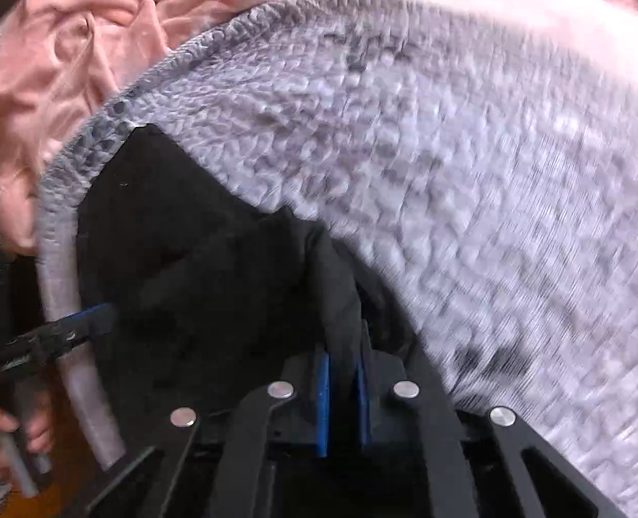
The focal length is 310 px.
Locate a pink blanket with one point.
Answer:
[147, 6]

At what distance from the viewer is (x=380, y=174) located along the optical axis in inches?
9.81

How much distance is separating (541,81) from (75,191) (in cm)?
62.5

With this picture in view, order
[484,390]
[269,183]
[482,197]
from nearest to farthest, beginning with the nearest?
[484,390] → [482,197] → [269,183]

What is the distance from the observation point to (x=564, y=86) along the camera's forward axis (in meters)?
0.250

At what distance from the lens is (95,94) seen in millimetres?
313

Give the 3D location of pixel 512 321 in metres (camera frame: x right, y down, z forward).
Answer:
(0.124, 0.041, 0.171)

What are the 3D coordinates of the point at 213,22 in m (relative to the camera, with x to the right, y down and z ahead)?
(-0.170, -0.360, 0.358)

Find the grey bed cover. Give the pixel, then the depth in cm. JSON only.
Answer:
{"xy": [519, 185], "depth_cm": 21.3}

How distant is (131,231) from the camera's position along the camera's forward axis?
9.82 inches

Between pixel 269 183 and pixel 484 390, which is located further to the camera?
pixel 269 183

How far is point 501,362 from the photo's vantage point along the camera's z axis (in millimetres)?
161

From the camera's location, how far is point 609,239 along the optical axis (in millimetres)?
172

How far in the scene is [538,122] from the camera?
0.771 ft

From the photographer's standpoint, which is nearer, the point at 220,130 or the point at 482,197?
the point at 482,197

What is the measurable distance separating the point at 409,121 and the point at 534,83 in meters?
0.184

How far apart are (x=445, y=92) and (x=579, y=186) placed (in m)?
0.168

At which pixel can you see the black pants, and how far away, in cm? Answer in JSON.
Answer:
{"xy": [218, 266], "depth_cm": 19.9}

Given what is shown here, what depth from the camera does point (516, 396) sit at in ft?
0.486

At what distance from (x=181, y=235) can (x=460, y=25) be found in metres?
0.478
